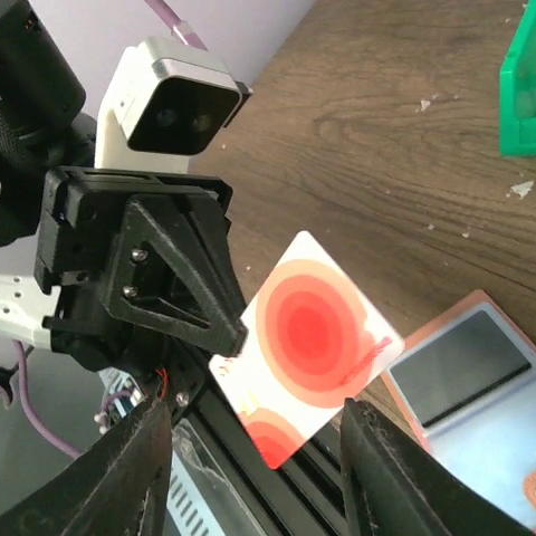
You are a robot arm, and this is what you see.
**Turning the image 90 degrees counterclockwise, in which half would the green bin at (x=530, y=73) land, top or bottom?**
Top

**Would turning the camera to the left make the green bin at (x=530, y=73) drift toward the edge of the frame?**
Yes

